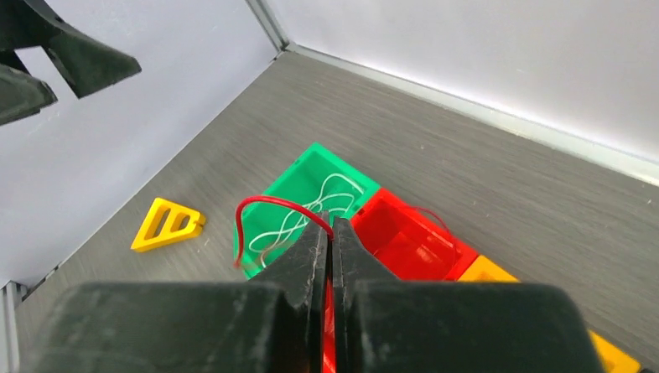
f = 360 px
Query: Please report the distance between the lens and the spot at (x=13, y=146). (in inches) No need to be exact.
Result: roughly 24 in
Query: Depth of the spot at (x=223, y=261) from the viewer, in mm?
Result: roughly 521 mm
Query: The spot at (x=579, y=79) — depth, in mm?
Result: roughly 361 mm
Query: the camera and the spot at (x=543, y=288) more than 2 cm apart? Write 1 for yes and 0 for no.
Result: 1
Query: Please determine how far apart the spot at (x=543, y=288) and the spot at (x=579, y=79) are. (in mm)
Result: roughly 420 mm
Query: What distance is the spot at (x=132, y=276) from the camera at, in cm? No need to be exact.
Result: roughly 58 cm
